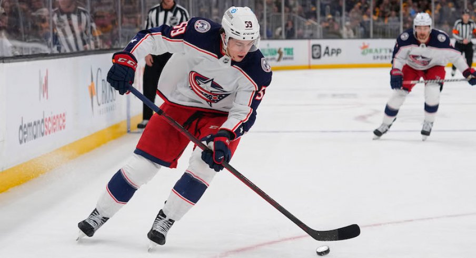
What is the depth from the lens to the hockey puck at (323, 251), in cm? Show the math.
Edge pixels: (315, 250), (330, 250)
True size across the line of sight ≈ 5.3 cm
Apparent size = 330 - 315 = 15 px
Focal length ≈ 1410 px
Distance = focal length * true size / apparent size = 1410 * 5.3 / 15 = 498.2 cm
